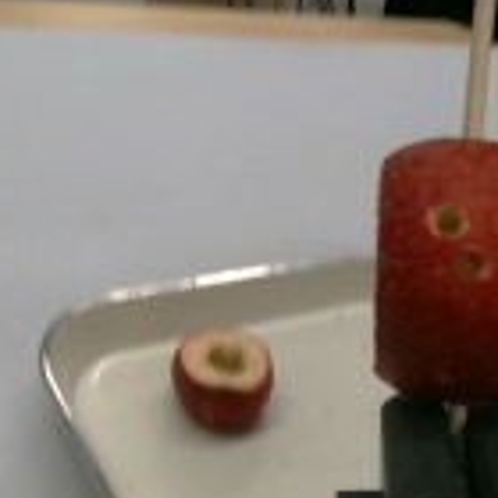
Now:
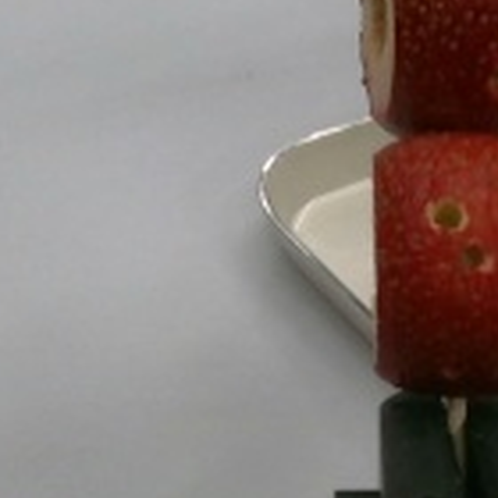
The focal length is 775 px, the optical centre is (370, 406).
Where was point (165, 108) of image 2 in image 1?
[1, 240]
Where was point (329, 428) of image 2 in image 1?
out of view
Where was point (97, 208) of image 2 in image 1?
out of view
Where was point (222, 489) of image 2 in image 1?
out of view
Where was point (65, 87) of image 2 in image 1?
out of view
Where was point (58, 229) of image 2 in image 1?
out of view
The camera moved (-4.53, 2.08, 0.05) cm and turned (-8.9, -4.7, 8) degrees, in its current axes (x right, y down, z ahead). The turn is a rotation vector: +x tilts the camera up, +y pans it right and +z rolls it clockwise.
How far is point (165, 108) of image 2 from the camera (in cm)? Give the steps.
Match in image 1: (1, 240)
Lens distortion: small
With the camera's turn undone = (1, 240) rotated by (8.9, 4.7, -8) degrees = (35, 168)
Shift in x = 35 - 165 = -130 px
Pixels from centre = 35 - 370 = -335 px
Depth = (focal length · move right - pixels from centre · move ahead) / shift = (775 · (-4.53) - (-335) · 0.05) / (-130) = (-3510.75 - (-16.75)) / (-130) = -3494 / (-130) = 26.9 cm
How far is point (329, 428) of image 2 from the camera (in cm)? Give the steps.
Match in image 1: out of view, so can't triangulate
Depth ≈ 18.9 cm
